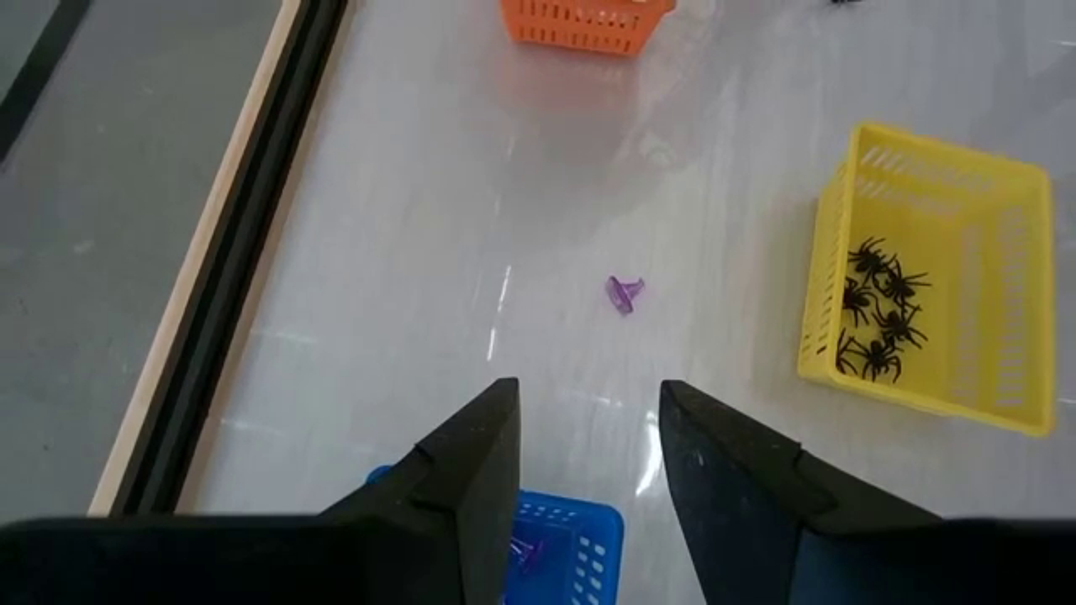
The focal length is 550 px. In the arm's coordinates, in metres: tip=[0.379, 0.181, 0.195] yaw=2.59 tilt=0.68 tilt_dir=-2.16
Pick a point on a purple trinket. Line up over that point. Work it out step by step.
Purple trinket: at (530, 552)
Where the gripper would land: (554, 461)
Offset right in the picture ~ -0.013 m
Offset up in the picture ~ -0.046 m
Picture right, in the arm's axes = (cos(yaw), sin(yaw)) = (cos(2.59), sin(2.59)) = (-0.852, 0.524)
Picture up, in the arm's axes = (-sin(yaw), cos(yaw)) = (-0.524, -0.852)
Move = offset right * picture right + offset up * picture up = -0.013 * (-0.852, 0.524) + (-0.046) * (-0.524, -0.852) = (0.035, 0.032) m
Goal = tip + move = (0.379, 0.181) + (0.035, 0.032) = (0.414, 0.213) m
Distance to move = sqrt(0.035**2 + 0.032**2) = 0.047 m
Lined up to begin with (within 0.02 m)? 0.047 >= 0.02, so no
